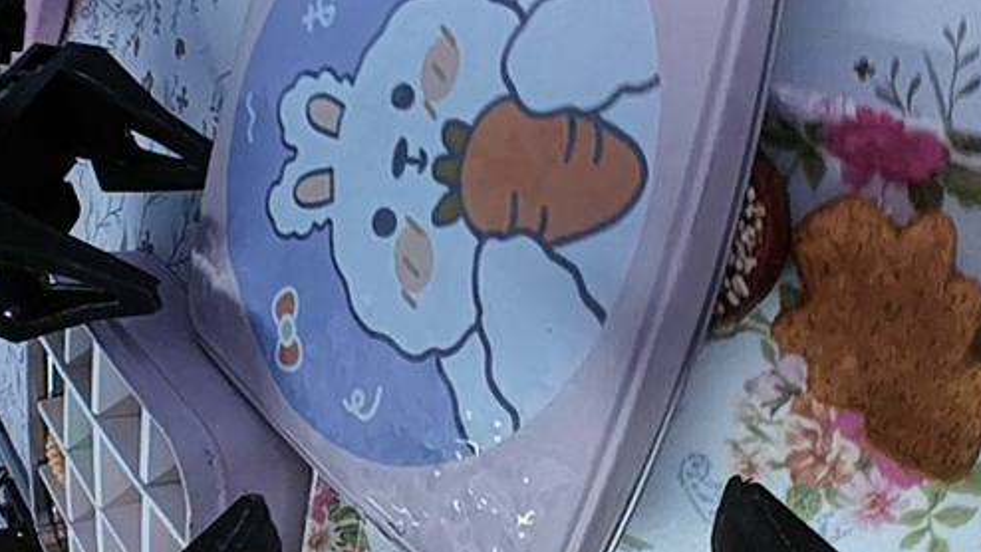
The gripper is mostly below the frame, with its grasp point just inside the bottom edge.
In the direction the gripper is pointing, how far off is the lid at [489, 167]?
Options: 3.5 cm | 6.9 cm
6.9 cm
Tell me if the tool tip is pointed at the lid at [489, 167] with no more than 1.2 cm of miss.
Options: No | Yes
No
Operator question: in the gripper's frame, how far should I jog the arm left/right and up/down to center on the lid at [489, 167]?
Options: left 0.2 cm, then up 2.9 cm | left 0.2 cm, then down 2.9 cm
left 0.2 cm, then up 2.9 cm
